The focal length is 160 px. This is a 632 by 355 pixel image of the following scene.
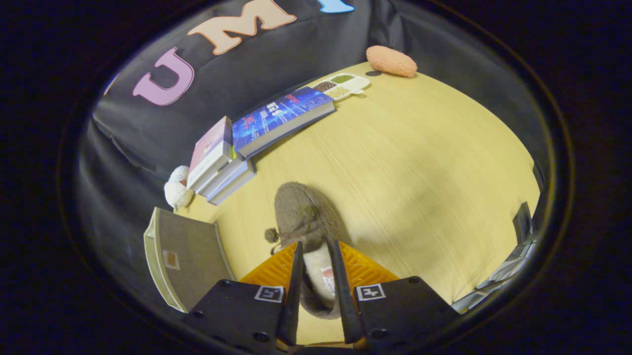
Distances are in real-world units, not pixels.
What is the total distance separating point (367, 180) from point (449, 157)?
169 mm

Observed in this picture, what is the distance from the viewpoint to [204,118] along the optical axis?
22.21 inches

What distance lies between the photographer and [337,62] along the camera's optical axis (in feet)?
1.86

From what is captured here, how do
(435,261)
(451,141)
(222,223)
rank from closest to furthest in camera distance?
(435,261) → (451,141) → (222,223)

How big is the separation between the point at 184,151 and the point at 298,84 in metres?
0.72

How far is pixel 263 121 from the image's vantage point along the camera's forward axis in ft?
1.22

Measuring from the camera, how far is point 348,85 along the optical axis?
0.40m

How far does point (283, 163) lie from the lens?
1.167 feet

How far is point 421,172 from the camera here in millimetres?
230

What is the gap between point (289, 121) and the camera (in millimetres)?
341

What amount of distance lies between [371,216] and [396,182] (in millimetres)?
74

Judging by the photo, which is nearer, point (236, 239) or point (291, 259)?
point (291, 259)

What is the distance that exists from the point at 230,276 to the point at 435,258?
39.1 cm

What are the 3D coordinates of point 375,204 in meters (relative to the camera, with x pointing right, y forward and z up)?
(0.085, 0.236, -0.037)

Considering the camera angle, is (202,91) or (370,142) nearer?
(370,142)

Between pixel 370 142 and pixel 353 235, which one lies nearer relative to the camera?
pixel 353 235

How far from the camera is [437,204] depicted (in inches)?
7.81

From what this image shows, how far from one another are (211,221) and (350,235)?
386mm

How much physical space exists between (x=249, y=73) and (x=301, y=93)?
0.35m

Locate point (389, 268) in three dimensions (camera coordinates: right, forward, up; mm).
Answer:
(98, 183, -137)

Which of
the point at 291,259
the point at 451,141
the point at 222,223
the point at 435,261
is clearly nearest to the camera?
the point at 291,259

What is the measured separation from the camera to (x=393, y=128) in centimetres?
28.8

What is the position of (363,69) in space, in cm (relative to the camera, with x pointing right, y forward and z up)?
(16.9, 45.9, 51.2)
